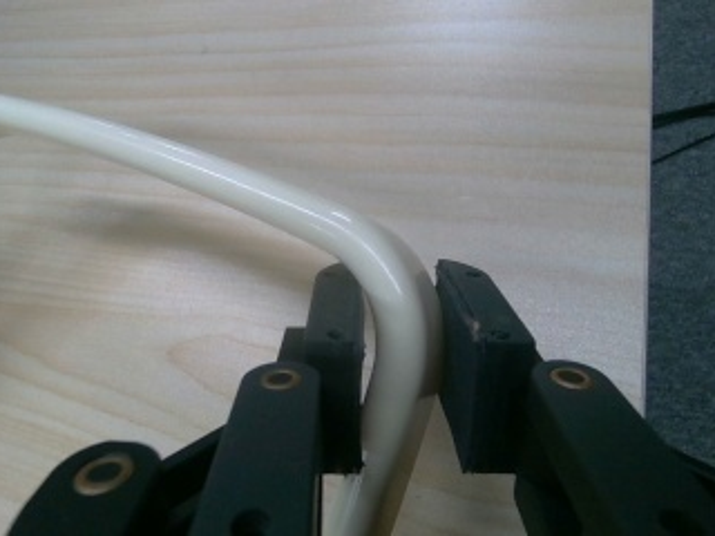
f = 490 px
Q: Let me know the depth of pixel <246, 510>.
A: 4.7 centimetres
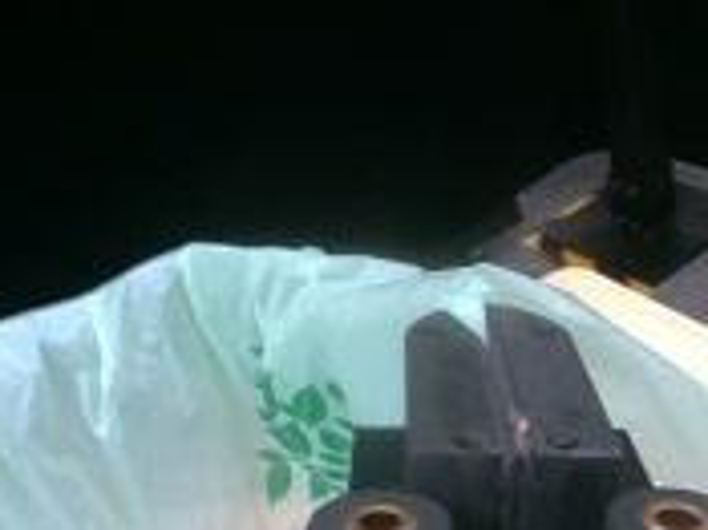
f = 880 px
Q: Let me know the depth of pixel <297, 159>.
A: 126.4 centimetres
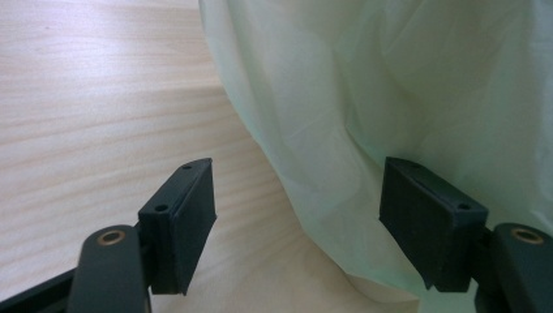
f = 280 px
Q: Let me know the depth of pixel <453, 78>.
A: 7.4 centimetres
